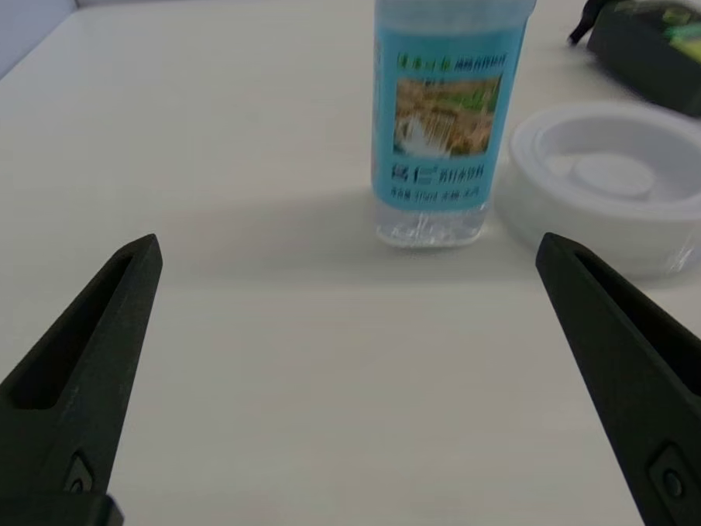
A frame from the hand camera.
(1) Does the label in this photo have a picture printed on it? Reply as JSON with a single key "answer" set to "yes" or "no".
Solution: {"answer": "yes"}
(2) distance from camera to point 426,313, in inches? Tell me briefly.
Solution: 9 in, roughly.
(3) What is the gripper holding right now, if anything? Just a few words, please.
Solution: Nothing, it's empty
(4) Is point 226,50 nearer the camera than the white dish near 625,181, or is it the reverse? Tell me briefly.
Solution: Pretty sure it's the white dish near 625,181.
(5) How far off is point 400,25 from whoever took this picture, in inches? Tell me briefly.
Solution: I'd say 7 in.
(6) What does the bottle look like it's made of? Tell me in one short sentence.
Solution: It seems to be made of clear plastic.
